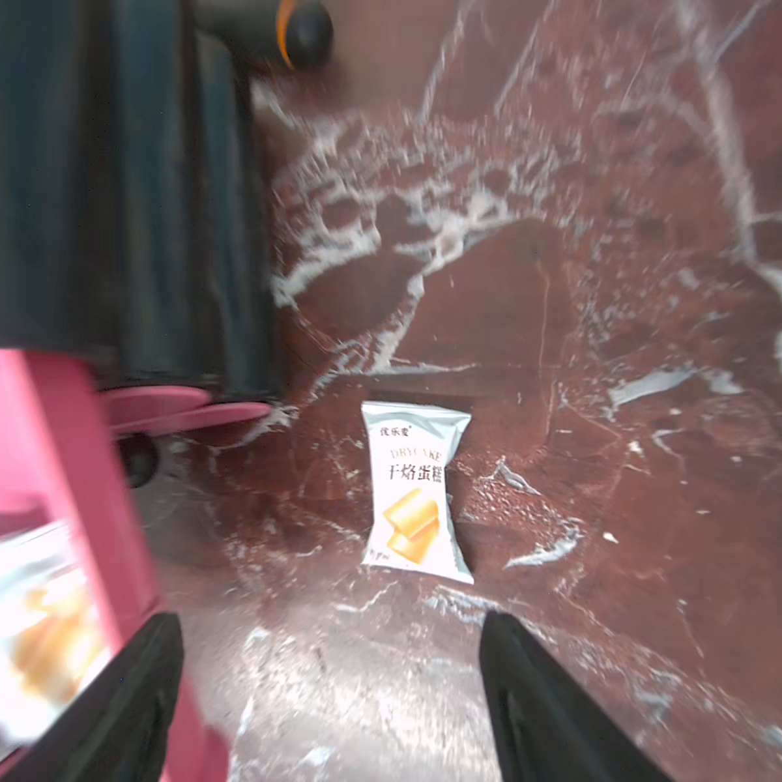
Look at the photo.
From the tips of the fingers, how far forward along the approach axis is the packet located at [414, 433]? Use a full sentence.
=> Only counting the approach direction, the packet located at [414, 433] is forward of the fingertip plane by 120 mm.
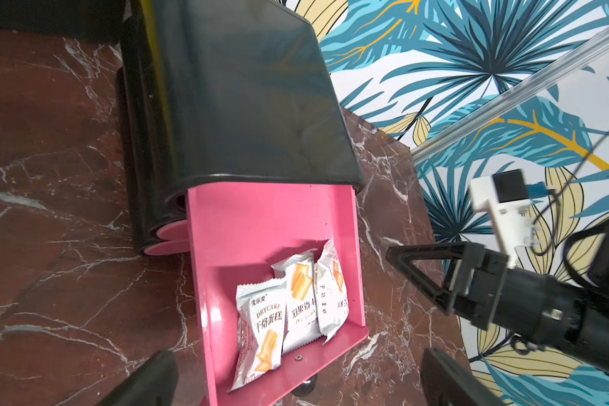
From the tips of the fingers, how far forward along the approach axis is the packet located at [261, 298]? Use a full sentence.
=> Only counting the approach direction, the packet located at [261, 298] is forward of the fingertip plane by 90 mm.
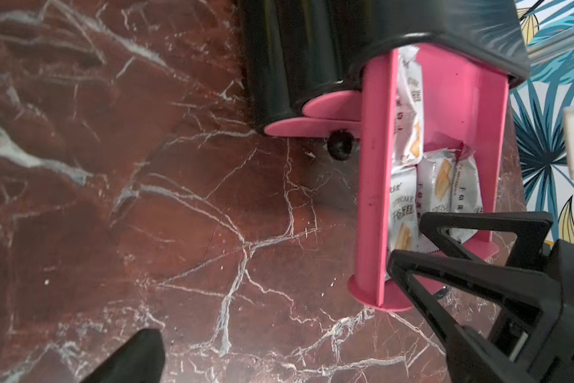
From the tips of the fingers, how far forward along the approach axis is the packet located at [408, 104]? Use a full sentence.
=> Only counting the approach direction, the packet located at [408, 104] is forward of the fingertip plane by 126 mm.
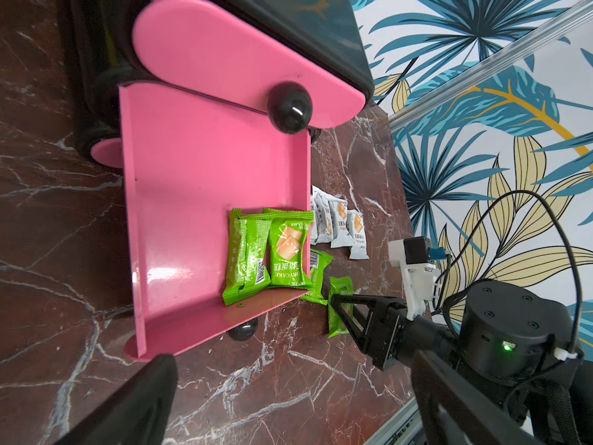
From the tips of the fingers, how far forward along the approach axis is the green packet located at [288, 230]? Use a full sentence.
=> Only counting the approach direction, the green packet located at [288, 230] is forward of the fingertip plane by 168 mm.
